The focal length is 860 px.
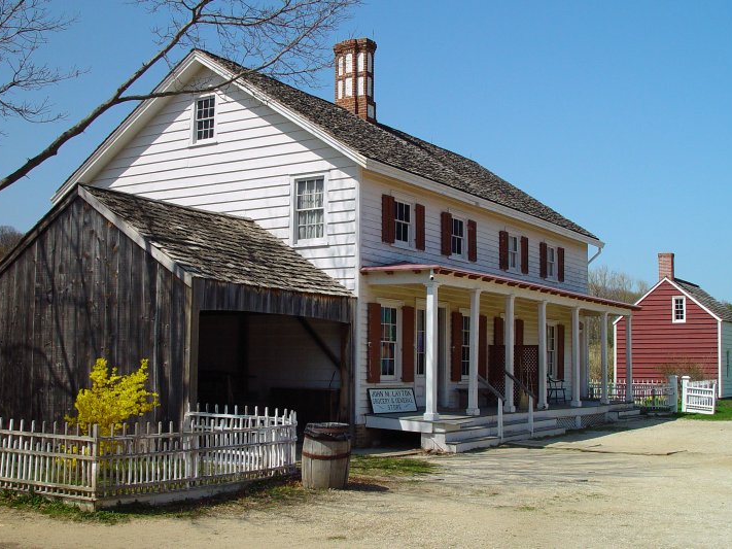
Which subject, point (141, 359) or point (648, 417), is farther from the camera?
point (648, 417)

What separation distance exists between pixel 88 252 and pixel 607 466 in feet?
32.8

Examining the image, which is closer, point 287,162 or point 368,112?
point 287,162

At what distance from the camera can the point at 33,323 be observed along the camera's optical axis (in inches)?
596

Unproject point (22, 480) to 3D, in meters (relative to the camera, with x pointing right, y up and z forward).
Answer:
(-4.19, -2.51, 10.49)

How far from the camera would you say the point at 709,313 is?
3796cm

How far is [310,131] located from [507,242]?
26.5 ft

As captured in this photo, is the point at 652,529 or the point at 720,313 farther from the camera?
the point at 720,313

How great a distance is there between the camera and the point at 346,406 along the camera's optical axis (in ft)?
56.2

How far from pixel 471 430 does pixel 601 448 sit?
3.18 metres

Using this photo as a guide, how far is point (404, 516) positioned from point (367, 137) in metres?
11.9

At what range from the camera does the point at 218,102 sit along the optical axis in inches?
780

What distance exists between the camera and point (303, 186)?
18.7 metres

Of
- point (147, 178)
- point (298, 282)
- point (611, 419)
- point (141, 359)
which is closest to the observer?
point (141, 359)

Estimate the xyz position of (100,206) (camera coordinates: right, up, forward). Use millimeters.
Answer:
(-4383, 1122, 14211)

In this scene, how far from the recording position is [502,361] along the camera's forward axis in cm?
2223

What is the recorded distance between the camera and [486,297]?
74.7ft

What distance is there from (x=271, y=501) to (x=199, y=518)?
1358 millimetres

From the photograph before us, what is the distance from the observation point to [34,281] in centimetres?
1518

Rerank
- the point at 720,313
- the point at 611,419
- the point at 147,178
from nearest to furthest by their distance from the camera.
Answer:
the point at 147,178 < the point at 611,419 < the point at 720,313

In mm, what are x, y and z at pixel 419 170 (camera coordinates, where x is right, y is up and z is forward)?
(1241, 2410, 19971)

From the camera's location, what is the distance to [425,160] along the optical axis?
878 inches

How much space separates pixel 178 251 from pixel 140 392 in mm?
3051
